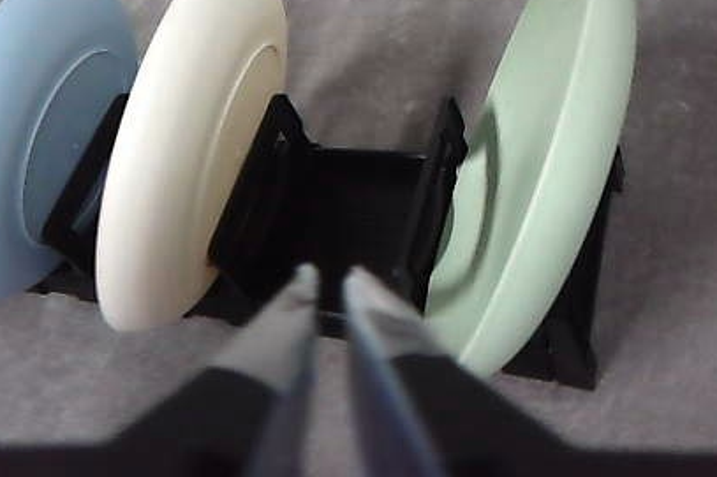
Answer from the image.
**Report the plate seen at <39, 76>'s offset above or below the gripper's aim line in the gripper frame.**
44 millimetres down.

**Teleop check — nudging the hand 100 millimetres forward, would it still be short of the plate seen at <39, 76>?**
Yes.

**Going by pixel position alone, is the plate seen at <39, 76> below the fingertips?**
No.

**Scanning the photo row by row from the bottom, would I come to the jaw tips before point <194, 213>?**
Yes.

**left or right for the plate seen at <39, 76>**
Left.

